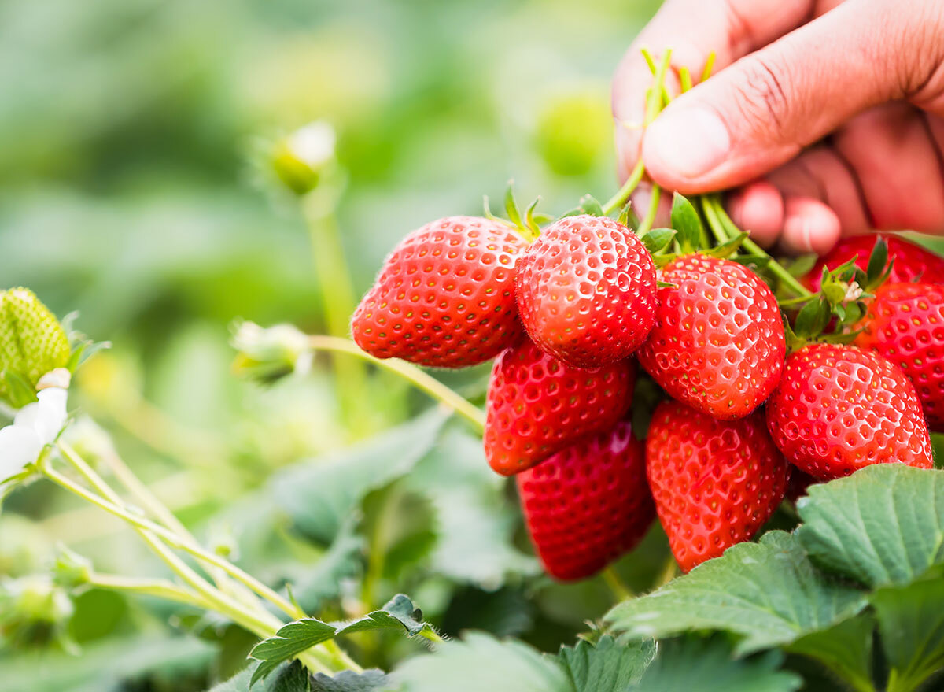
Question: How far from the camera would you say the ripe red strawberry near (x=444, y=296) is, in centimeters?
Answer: The camera is 27.4 cm from the ripe red strawberry near (x=444, y=296).

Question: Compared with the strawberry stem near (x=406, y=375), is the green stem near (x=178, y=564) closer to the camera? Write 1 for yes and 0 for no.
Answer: 1

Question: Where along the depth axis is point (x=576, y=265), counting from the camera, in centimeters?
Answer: Around 25.6 cm.

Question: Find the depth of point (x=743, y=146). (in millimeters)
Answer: Around 326 mm.

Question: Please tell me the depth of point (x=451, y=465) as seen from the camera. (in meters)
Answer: The camera is 0.413 m from point (x=451, y=465).

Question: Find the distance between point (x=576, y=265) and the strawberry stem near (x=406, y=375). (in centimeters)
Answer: It's about 8.5 cm.

